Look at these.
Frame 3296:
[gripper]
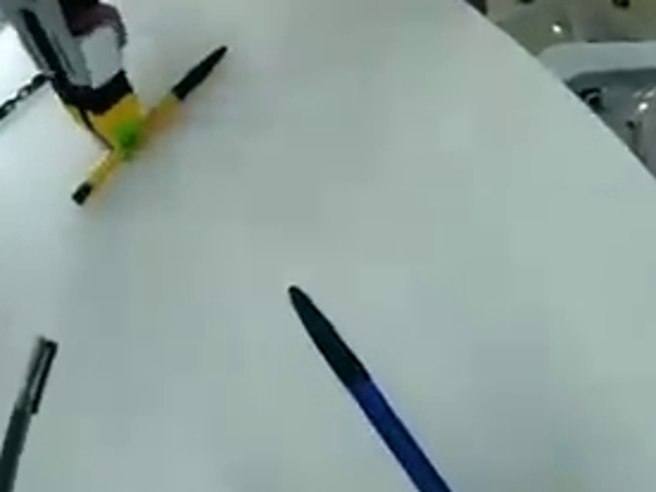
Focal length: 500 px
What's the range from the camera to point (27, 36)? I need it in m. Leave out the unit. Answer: 0.234
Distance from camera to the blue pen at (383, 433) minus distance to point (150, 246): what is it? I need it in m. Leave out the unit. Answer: -0.088
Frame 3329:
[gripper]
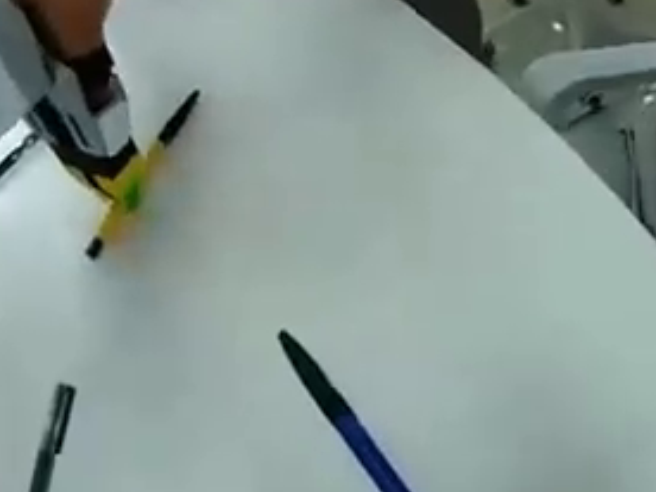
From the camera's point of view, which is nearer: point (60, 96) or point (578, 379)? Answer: point (578, 379)
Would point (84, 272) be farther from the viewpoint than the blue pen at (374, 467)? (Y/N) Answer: Y
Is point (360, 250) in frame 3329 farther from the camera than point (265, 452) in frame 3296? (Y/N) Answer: Y
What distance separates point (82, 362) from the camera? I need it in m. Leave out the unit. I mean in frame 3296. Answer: 0.226
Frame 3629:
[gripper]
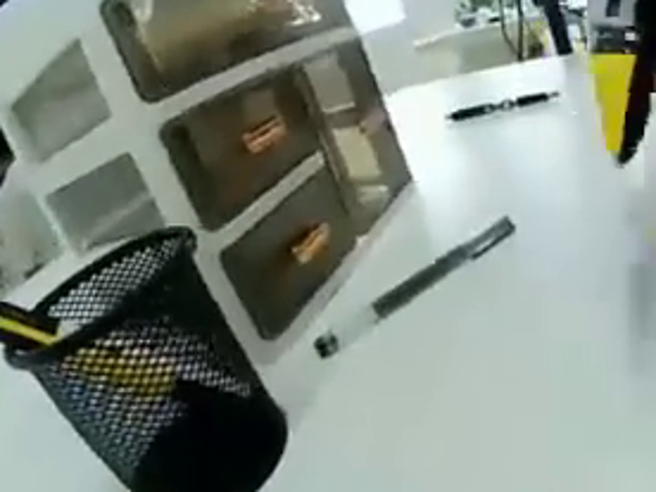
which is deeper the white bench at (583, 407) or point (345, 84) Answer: point (345, 84)
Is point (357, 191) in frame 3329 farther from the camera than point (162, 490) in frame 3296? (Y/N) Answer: Y
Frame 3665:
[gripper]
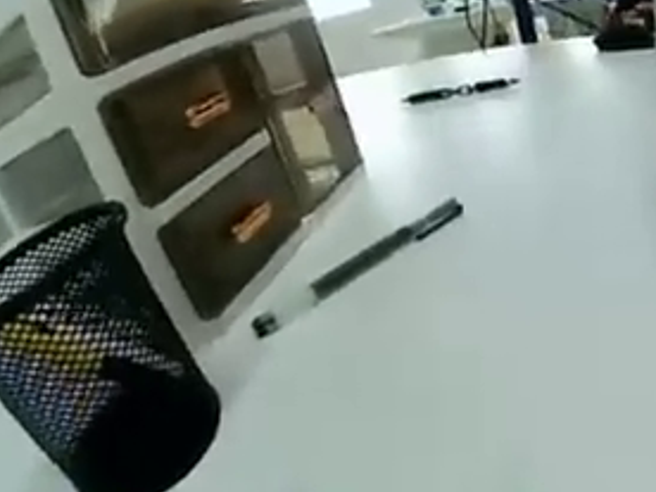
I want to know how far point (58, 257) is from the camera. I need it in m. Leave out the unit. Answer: 0.205
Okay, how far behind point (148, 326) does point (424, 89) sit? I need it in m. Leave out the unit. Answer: 0.488
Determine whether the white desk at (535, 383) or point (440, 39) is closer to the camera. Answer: white desk at (535, 383)
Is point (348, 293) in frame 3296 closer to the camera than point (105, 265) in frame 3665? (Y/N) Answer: N
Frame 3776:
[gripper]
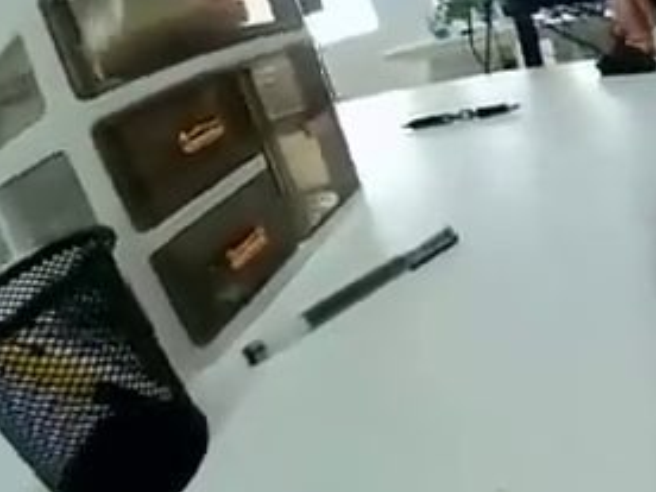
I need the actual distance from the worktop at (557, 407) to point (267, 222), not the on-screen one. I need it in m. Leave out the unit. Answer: 0.206
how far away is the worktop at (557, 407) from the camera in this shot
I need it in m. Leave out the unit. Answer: 0.158
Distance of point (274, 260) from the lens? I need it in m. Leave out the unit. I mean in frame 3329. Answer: 0.251
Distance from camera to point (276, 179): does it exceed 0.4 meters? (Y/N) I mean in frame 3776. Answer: N
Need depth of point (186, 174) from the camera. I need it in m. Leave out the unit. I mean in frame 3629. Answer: 0.234
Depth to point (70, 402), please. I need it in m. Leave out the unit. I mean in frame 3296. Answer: 0.215
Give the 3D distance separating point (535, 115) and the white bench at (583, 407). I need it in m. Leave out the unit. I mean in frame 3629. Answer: 0.420
